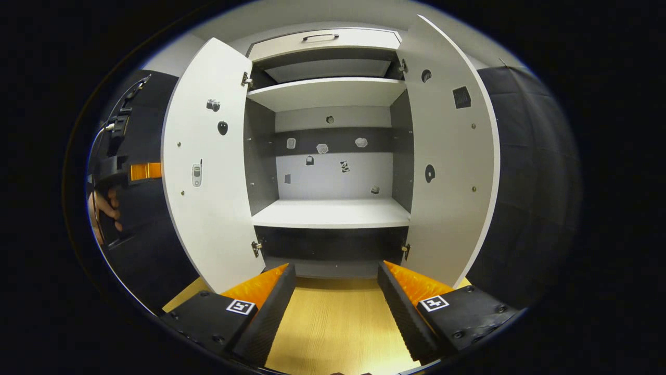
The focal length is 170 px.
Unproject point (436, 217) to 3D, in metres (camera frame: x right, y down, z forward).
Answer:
(0.198, 0.057, 0.277)

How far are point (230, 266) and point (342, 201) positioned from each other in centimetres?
46.4

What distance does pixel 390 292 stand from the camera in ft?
0.321

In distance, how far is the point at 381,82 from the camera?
1.190ft

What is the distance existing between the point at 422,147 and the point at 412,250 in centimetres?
29.6

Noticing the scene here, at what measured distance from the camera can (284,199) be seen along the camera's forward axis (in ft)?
2.319

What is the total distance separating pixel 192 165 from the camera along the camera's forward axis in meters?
0.229

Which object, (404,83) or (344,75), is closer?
(404,83)

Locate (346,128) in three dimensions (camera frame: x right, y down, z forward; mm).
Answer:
(51, -288, 625)

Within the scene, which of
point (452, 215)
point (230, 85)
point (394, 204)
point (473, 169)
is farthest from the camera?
point (394, 204)

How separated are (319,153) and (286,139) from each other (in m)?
0.157

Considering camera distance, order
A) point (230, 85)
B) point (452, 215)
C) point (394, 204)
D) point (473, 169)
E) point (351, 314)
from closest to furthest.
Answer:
point (473, 169), point (452, 215), point (230, 85), point (351, 314), point (394, 204)

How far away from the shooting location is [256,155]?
19.99 inches

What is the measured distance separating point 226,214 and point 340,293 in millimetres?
474

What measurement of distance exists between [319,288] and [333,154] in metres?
0.592

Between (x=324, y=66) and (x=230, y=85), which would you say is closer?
(x=230, y=85)

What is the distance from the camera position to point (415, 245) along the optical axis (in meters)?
0.361

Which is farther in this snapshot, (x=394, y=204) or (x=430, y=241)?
(x=394, y=204)

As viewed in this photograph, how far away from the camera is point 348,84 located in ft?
1.271

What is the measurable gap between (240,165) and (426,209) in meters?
0.487

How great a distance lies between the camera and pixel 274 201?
2.162 feet

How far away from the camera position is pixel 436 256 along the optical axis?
0.843ft

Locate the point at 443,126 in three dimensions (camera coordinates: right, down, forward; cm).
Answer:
(19.3, -13.0, 22.8)
